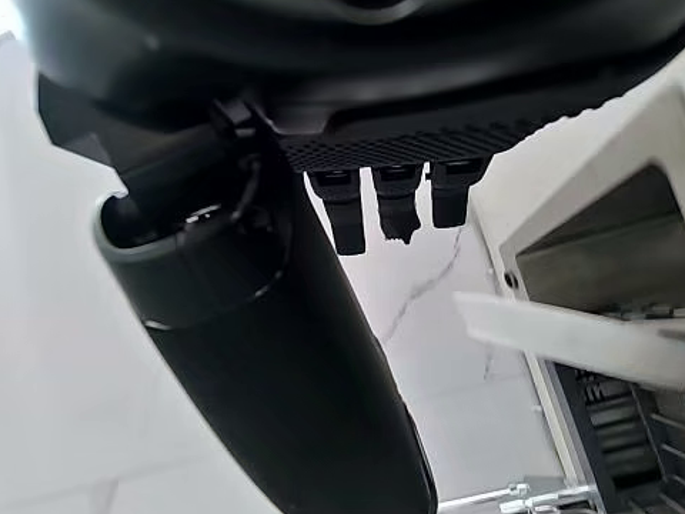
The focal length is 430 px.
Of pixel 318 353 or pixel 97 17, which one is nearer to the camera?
pixel 97 17

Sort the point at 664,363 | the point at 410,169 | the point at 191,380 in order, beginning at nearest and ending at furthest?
the point at 191,380
the point at 410,169
the point at 664,363

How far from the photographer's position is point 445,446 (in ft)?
1.907

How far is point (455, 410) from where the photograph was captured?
1.921 ft

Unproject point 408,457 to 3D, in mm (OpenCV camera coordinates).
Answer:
(13, 41, 84)

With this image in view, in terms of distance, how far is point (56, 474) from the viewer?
0.661 meters

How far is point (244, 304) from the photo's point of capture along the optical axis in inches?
2.48

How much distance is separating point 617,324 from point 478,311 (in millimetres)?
91

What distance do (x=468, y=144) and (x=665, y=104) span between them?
14.6 cm

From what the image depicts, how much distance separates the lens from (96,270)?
70.2 cm

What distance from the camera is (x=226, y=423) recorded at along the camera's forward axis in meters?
0.071

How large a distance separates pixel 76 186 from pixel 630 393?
0.834 metres

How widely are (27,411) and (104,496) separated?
19.2cm

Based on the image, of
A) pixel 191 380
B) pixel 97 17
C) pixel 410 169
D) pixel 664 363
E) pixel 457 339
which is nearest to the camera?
pixel 97 17

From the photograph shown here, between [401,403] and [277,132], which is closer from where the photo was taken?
[277,132]

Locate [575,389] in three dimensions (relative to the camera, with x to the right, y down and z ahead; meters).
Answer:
(0.221, 0.125, 0.398)

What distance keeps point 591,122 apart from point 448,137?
0.693 ft

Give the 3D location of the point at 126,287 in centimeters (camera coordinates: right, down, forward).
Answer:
(-3.1, 0.4, 6.1)

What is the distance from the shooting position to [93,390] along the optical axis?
2.200ft

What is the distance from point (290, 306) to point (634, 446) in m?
0.467

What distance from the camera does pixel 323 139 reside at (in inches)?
2.46

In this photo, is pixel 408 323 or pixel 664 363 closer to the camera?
pixel 664 363

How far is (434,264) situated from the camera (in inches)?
24.53
